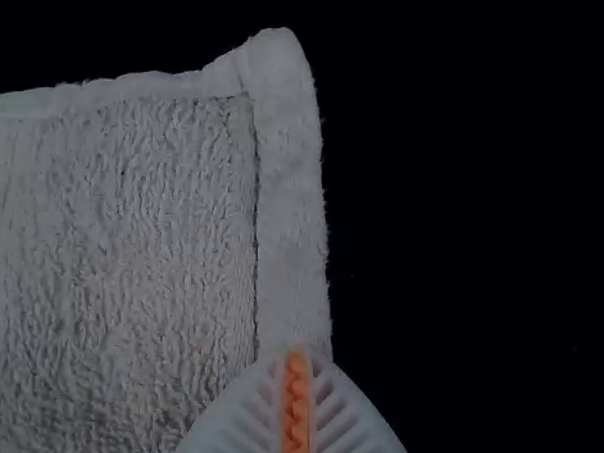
Query: Need depth of the point at x=258, y=84 from the camera. (Unit: cm)
Result: 13.8
Query: Camera-to-point at x=178, y=95 range? (Unit: cm)
Result: 14.1
Query: How far away does the point at x=45, y=397 sit from the point where this was shot? (Unit: cm)
Result: 12.4
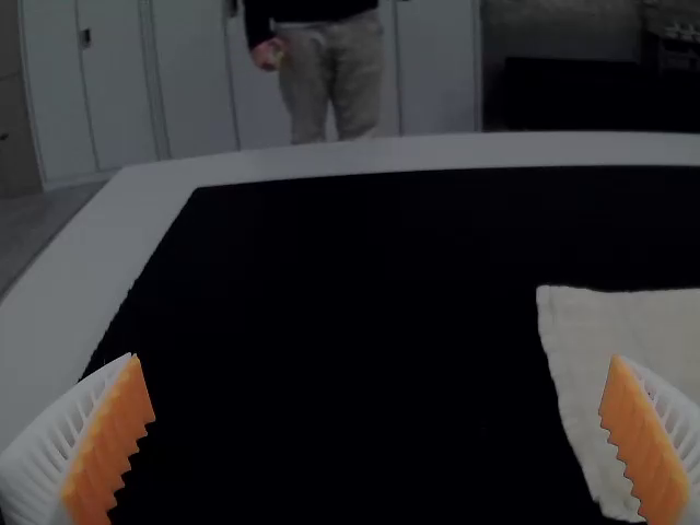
Query: Need depth of the point at x=226, y=69 from the camera. (Unit: cm)
Result: 326.6
Query: Camera-to-point at x=284, y=91 range? (Unit: cm)
Result: 196.5
Query: How far away does the point at x=94, y=142 sit from the point where this was shot? (Unit: cm)
Result: 342.9
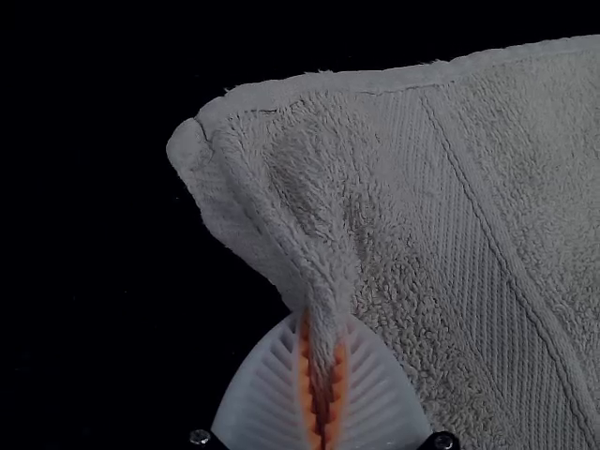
Query: Need depth of the point at x=541, y=41 from the camera. (Unit: cm)
Result: 16.8
Query: Camera-to-point at x=174, y=198 range? (Unit: cm)
Result: 13.2
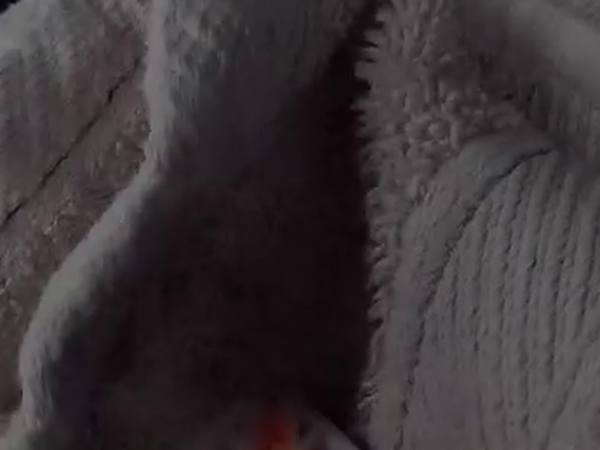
Query: Need depth of the point at x=374, y=14 from the camera. (Unit: cm)
Result: 12.6
Query: Camera-to-point at x=555, y=160 range? (Unit: cm)
Result: 11.7
